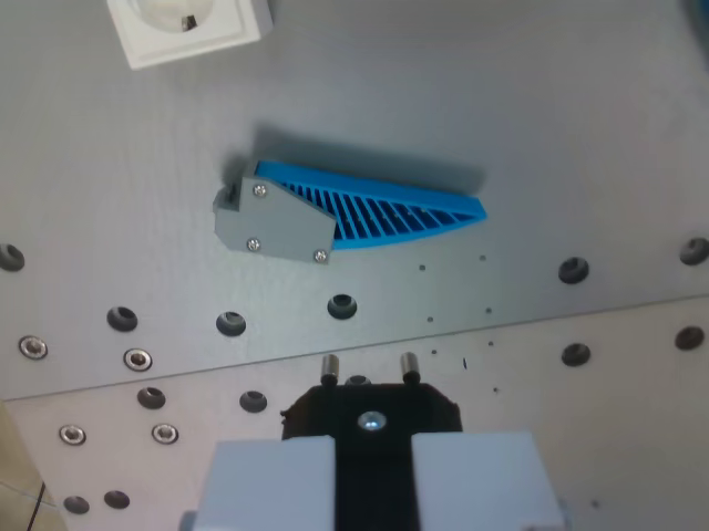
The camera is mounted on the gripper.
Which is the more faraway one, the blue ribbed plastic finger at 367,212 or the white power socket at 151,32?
The blue ribbed plastic finger, by depth.
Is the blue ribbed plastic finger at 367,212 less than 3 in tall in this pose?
yes
